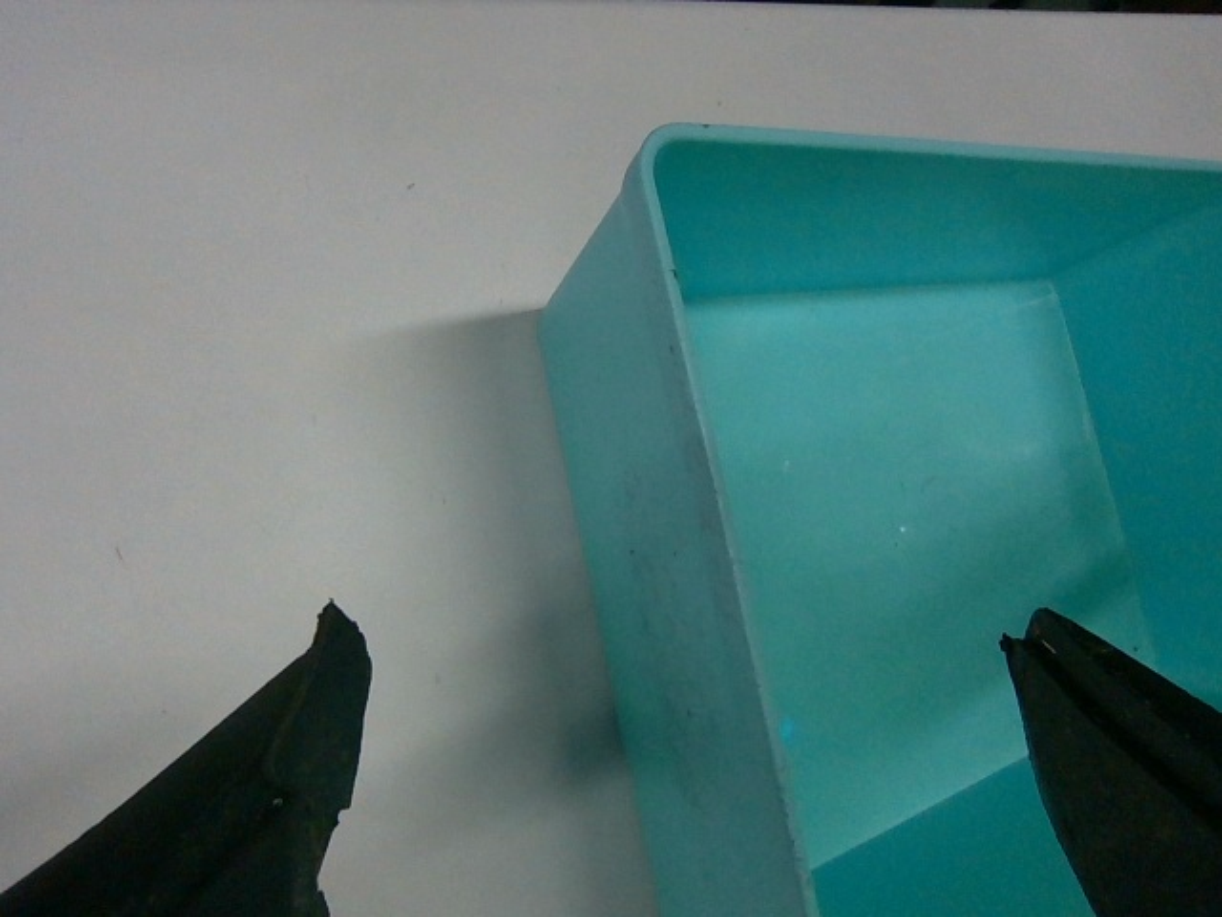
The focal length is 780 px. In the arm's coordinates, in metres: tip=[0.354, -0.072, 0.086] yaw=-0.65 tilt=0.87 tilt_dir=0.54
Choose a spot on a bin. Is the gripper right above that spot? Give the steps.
Bin: pixel (673, 516)
Going straight down, the gripper lands at: (460, 668)
Error right in the picture ≈ 0.034 m
Error up in the picture ≈ 0.035 m
Picture right, in the arm's axes = (cos(yaw), sin(yaw)) = (cos(-0.65), sin(-0.65)) = (0.796, -0.605)
Picture up, in the arm's axes = (-sin(yaw), cos(yaw)) = (0.605, 0.796)
Move = error right × picture right + error up × picture up = 0.034 × (0.796, -0.605) + 0.035 × (0.605, 0.796) = (0.048, 0.007) m
Target = tip + move = (0.354, -0.072) + (0.048, 0.007) = (0.402, -0.065) m
Distance to move = √(0.048² + 0.007²) = 0.049 m
Lined up (within 0.02 m)? 0.049 ≥ 0.02, so no
